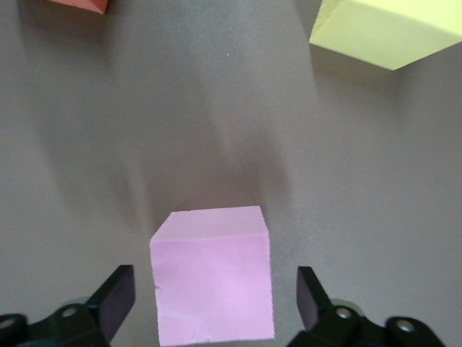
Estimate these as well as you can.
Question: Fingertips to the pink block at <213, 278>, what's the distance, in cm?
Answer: 3.3 centimeters from the fingertips.

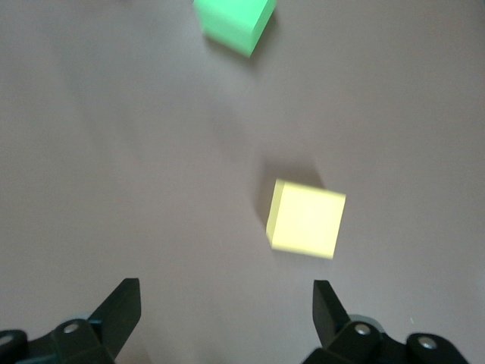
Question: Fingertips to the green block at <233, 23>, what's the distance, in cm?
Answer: 24.8 centimeters from the fingertips.

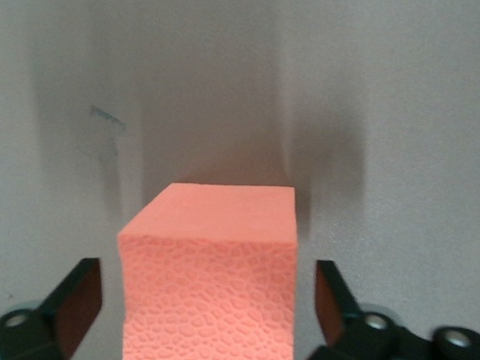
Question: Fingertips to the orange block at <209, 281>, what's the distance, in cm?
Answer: 5.0 centimeters from the fingertips.

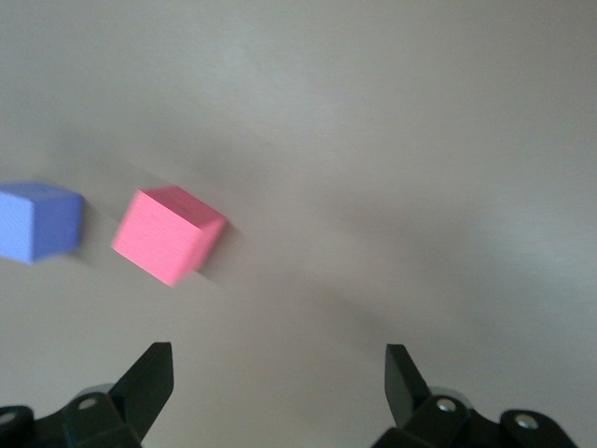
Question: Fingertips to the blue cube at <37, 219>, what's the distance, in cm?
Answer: 29.2 centimeters from the fingertips.

